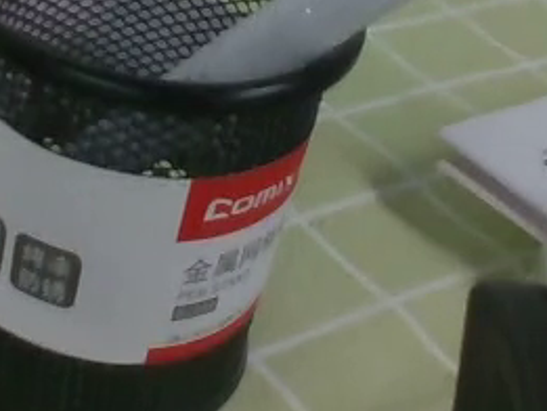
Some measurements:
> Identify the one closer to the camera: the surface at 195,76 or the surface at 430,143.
the surface at 195,76
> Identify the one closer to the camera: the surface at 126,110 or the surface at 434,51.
the surface at 126,110
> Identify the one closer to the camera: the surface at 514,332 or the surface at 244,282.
the surface at 514,332
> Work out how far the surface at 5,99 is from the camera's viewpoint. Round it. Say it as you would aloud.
ten inches
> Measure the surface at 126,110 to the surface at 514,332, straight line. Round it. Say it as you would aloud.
six inches
